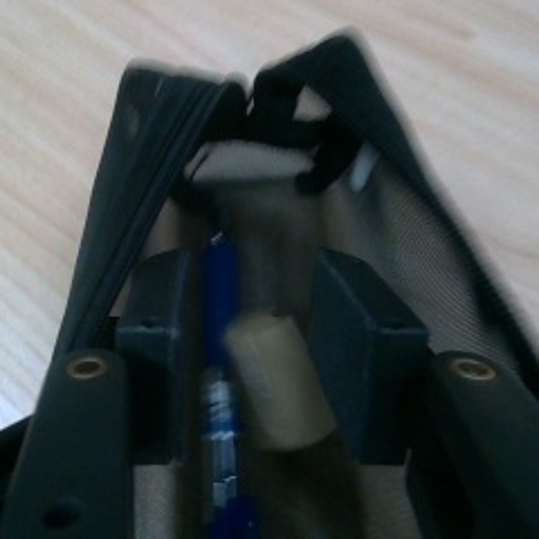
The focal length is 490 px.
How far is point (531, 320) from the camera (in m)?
0.15
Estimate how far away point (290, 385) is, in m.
0.13
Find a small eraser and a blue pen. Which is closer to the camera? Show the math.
Small eraser: at (279, 387), depth ≈ 12.6 cm
Blue pen: at (221, 250), depth ≈ 16.1 cm
Comparison: 12.6 < 16.1
Answer: small eraser
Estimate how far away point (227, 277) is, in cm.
15.6
